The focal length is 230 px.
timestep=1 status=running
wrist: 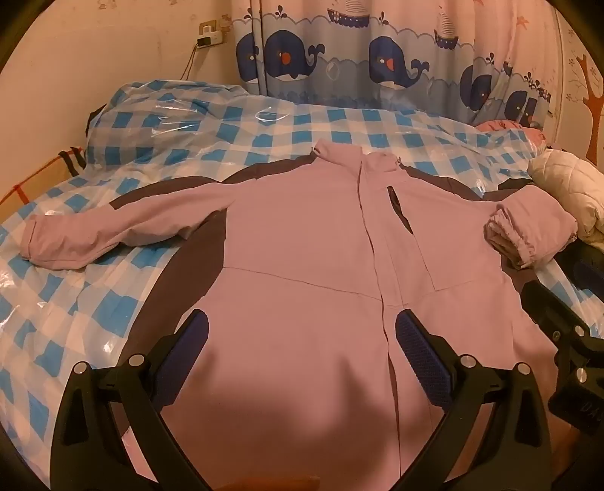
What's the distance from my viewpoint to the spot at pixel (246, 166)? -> It's 50.7 cm away.
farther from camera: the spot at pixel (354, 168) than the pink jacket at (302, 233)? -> Yes.
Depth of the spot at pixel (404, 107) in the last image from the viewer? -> The depth is 72.5 cm.
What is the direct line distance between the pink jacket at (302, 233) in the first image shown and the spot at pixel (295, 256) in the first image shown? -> About 4.3 cm apart.
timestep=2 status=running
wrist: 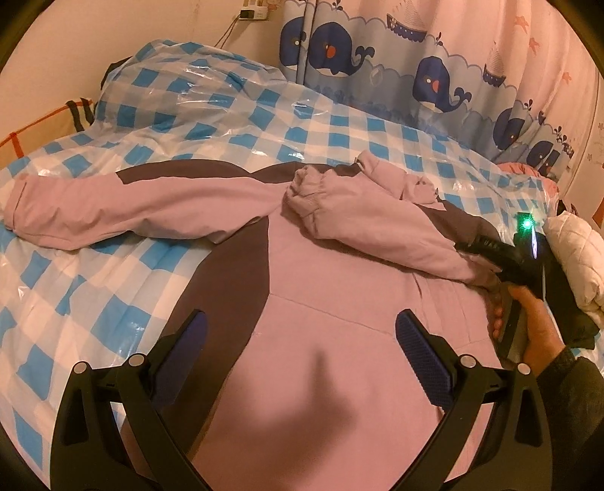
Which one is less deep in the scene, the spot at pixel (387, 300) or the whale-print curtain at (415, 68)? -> The spot at pixel (387, 300) is nearer the lens.
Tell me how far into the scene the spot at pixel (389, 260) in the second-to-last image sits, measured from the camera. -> It's roughly 26.4 cm from the lens.
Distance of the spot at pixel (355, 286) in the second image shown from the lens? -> I'd say 24.4 cm.
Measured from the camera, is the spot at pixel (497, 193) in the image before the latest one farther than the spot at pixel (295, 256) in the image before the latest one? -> Yes.
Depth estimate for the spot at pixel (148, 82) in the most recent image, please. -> Depth: 35.2 cm.
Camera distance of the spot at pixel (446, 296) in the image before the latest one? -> Approximately 21.1 cm.
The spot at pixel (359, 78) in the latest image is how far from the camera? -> Roughly 67.5 cm from the viewpoint.
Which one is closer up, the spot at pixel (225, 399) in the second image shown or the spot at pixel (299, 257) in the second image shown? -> The spot at pixel (225, 399) in the second image shown is in front.
